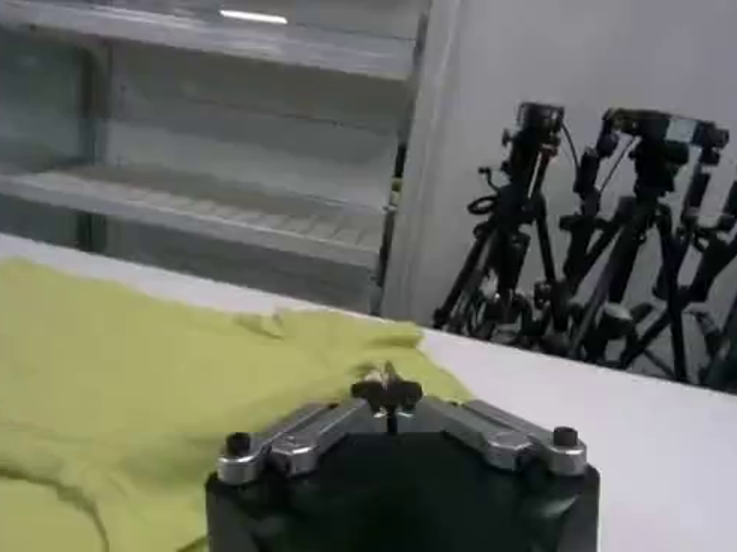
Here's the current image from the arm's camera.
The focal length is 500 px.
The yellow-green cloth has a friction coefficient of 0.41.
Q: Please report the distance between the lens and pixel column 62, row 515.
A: 9.9 inches.
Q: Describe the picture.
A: A gripper is over a yellow-green cloth on a white table, with empty shelves and several black tripods in the background.
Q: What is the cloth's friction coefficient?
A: 0.41
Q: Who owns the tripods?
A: The photo doesn't show who owns them.
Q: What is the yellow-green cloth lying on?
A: A white table
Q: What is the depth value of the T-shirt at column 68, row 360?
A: 15.0 inches.
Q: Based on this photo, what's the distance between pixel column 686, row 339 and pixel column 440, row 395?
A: 47.0 inches.
